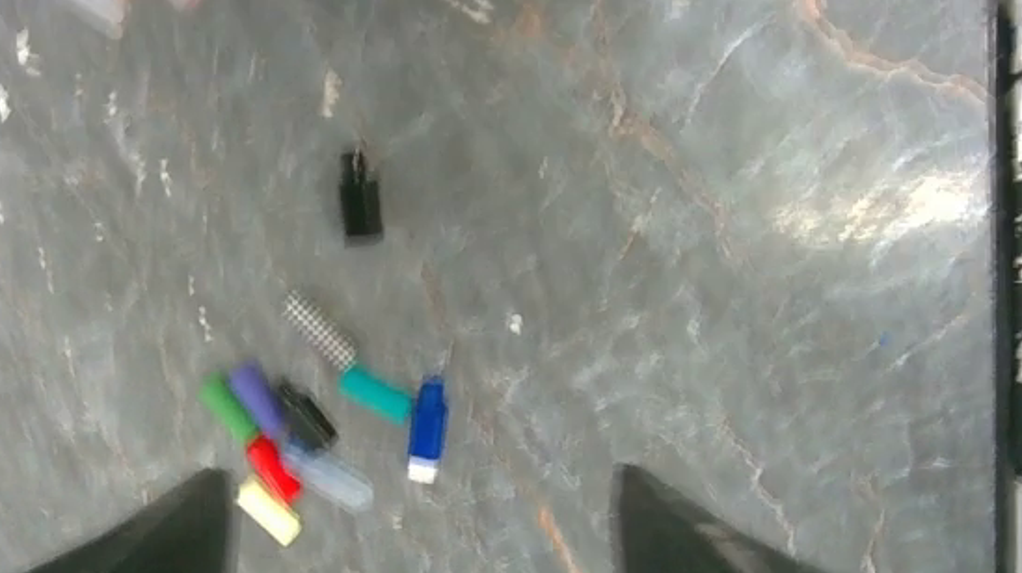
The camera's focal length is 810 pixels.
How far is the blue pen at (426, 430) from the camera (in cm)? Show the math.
Physical size ≈ 4.4 cm
Edges: (424, 483), (430, 377)
Size in the image = √((430 - 424)² + (483 - 377)²) = 106 px
Depth = focal length × physical size / size in the image = 810 × 4.4 / 106 = 33.6 cm
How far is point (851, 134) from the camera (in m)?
0.258
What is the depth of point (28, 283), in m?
0.354
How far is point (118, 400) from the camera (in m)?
0.365
